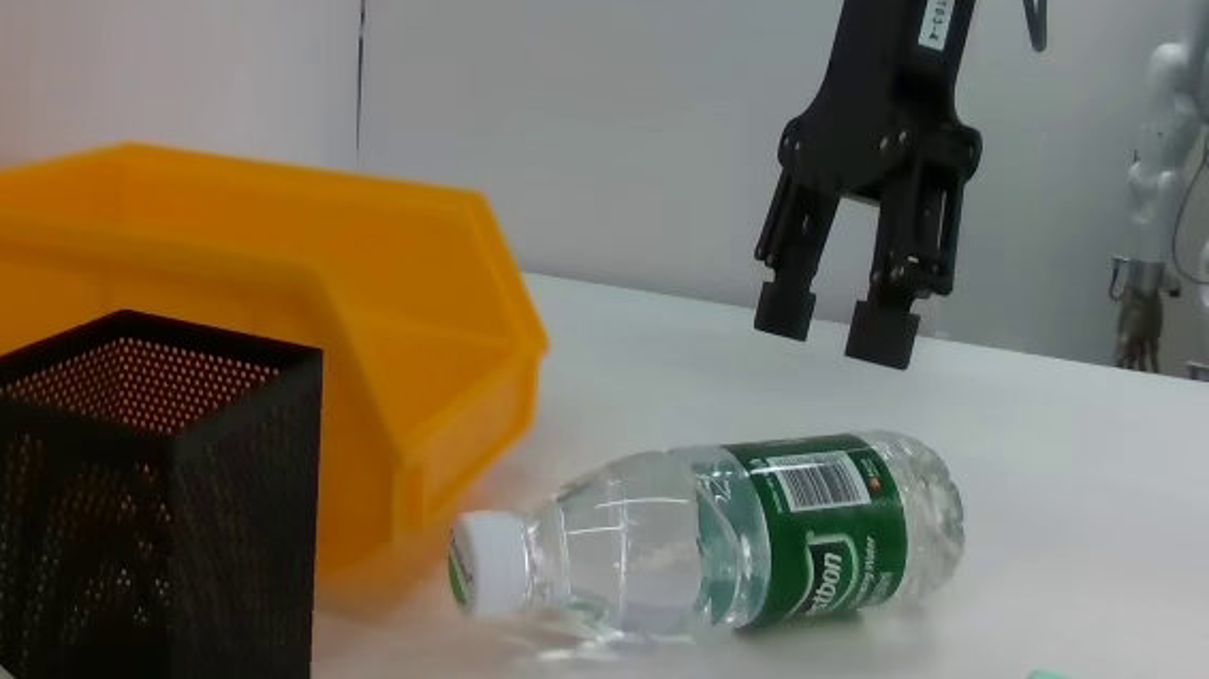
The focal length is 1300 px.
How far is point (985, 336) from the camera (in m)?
2.514
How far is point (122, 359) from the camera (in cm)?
39.6
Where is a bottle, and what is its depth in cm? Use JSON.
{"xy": [688, 541], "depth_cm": 42.2}
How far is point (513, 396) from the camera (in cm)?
52.4
